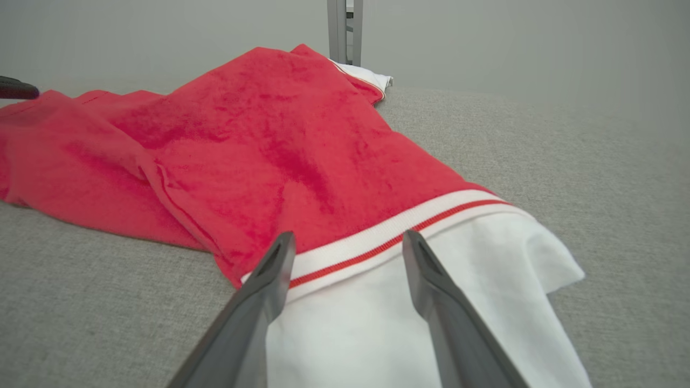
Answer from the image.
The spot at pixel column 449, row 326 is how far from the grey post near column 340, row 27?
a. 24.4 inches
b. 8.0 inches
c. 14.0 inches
a. 24.4 inches

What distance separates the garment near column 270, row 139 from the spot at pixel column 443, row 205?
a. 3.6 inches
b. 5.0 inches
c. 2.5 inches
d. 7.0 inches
b. 5.0 inches

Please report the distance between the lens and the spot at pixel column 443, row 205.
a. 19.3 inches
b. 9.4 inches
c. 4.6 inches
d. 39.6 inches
c. 4.6 inches

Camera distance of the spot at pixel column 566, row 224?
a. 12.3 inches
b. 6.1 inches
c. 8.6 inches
b. 6.1 inches

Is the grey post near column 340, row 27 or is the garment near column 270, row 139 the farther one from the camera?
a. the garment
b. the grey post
b. the grey post

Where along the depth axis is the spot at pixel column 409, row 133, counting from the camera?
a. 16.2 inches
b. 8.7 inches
b. 8.7 inches

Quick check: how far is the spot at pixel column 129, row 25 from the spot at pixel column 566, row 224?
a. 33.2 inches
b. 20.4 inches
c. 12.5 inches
a. 33.2 inches

